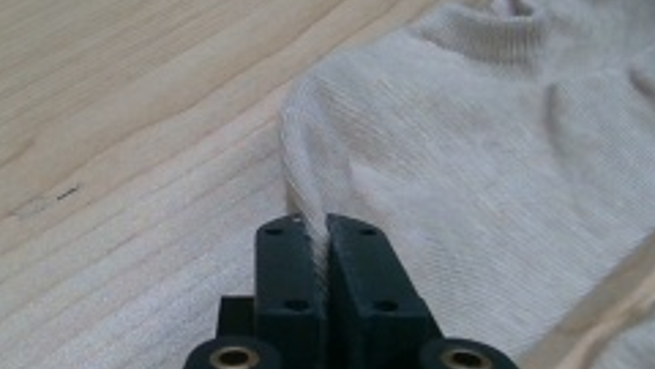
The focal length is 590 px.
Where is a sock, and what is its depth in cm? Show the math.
Pixel: (511, 132)
Endpoints: (441, 7), (654, 227)
Apparent size = √((654 - 441)² + (227 - 7)²) = 306 px
True size ≈ 8.1 cm
Distance from the camera = focal length · true size / apparent size = 590 · 8.1 / 306 = 15.6 cm
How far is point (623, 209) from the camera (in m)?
0.140
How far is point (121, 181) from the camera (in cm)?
15.6
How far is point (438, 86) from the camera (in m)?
0.156
